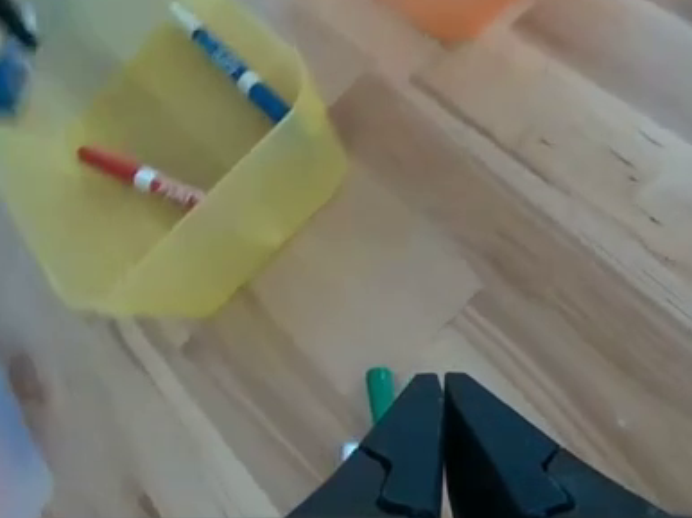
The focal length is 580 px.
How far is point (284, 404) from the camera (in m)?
0.251
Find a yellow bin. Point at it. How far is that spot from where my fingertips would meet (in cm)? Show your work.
Where the fingertips would meet: at (444, 398), depth ~ 10.9 cm
Yellow bin: at (131, 92), depth ~ 32.8 cm
Forward = object depth - fingertip depth = 32.8 - 10.9 = 21.9 cm
Right of the fingertips ~ -15.6 cm
Down from the fingertips ~ -13.5 cm
Distance = sqrt(forward**2 + right**2 + down**2) = sqrt(21.9**2 + (-15.6)**2 + (-13.5)**2) = 30.1 cm
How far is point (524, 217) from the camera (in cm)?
24.0
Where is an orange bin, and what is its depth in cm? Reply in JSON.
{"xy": [449, 0], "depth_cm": 24.2}
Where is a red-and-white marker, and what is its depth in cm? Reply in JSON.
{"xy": [119, 167], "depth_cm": 30.1}
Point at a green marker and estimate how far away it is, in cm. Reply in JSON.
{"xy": [382, 379], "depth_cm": 23.3}
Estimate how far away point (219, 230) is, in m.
0.225
